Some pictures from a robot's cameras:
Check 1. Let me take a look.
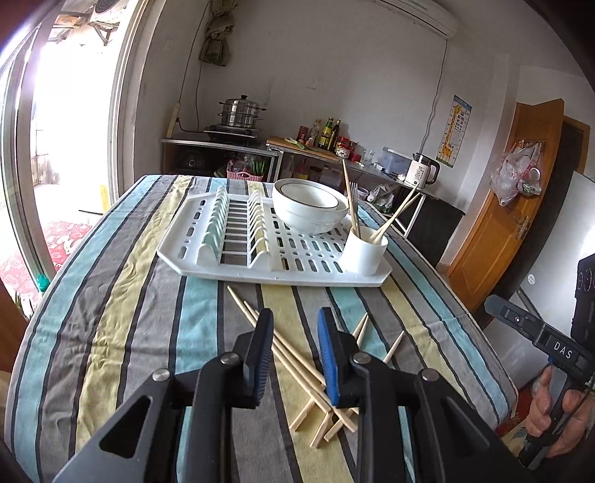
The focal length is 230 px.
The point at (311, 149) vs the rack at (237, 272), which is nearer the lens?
The rack at (237, 272)
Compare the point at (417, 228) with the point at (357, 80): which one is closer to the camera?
The point at (357, 80)
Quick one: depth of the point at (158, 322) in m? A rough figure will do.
0.2 metres
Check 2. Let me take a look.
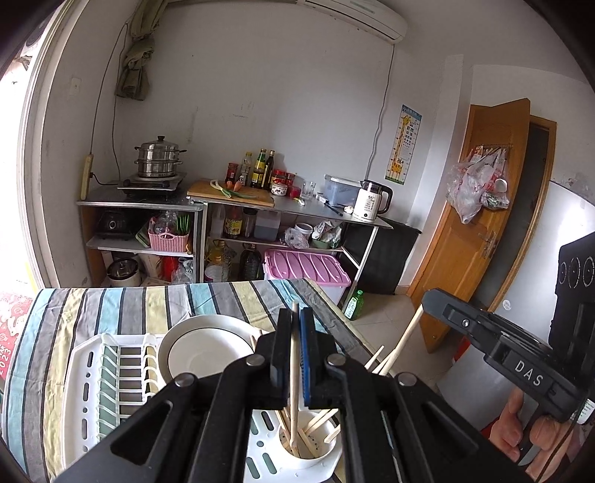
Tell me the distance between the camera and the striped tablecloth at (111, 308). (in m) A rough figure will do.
0.3 metres
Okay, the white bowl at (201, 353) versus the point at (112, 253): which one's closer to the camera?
The white bowl at (201, 353)
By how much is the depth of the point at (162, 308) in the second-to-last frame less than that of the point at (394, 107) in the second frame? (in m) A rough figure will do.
1.2 metres
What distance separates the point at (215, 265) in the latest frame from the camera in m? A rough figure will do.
1.4 metres
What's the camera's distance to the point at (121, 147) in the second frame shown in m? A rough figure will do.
1.1 metres
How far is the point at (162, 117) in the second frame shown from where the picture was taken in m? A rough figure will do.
1.1 metres
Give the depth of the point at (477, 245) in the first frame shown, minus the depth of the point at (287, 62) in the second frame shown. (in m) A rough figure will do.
0.4 metres
